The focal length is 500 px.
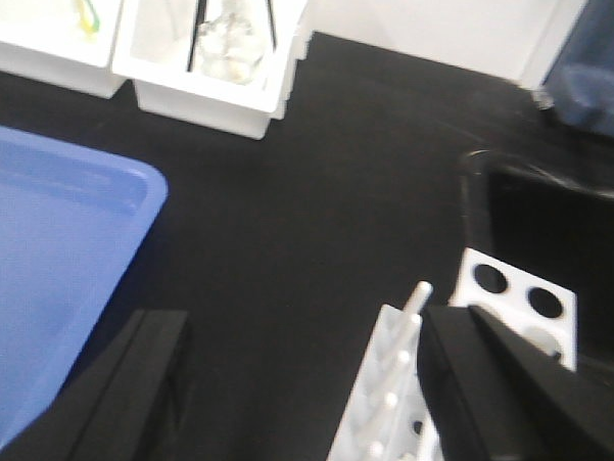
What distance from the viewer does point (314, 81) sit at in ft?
1.95

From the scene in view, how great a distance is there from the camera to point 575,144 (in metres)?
0.59

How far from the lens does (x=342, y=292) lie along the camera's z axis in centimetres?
39.8

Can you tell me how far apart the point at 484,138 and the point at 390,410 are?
392mm

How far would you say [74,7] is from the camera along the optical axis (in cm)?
55.7

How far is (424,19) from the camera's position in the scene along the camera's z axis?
2.120 ft

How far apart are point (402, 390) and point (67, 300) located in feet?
0.76

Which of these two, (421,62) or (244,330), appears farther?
(421,62)

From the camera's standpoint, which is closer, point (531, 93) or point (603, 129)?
point (603, 129)

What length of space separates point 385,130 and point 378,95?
0.07 meters

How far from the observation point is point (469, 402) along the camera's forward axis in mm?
87

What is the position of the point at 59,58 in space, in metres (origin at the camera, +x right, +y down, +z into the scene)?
(-0.232, -0.162, 0.474)

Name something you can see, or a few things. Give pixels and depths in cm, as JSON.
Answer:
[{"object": "rack", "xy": [516, 295], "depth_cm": 30.0}, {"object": "black table", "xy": [320, 184], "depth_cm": 47.7}]

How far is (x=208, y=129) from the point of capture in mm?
502

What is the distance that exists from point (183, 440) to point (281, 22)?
16.07 inches

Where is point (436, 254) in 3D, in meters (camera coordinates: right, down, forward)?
(0.112, 0.020, 0.441)

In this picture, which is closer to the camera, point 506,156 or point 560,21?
point 506,156

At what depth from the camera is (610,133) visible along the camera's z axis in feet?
1.91
